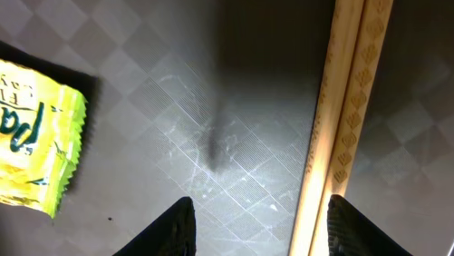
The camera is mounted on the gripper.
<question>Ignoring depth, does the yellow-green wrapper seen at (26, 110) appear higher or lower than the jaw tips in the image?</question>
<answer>higher</answer>
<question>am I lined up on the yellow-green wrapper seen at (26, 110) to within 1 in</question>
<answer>no</answer>
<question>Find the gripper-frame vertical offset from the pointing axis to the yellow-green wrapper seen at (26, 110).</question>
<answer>up by 1.1 in</answer>
